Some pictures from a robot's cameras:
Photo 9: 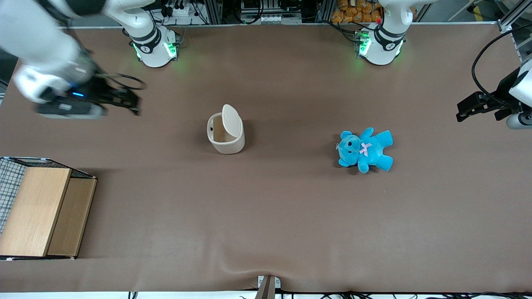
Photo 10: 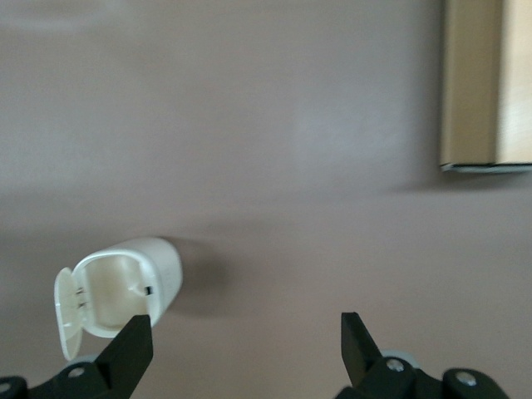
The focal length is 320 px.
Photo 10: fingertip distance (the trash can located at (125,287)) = 40.5 centimetres.
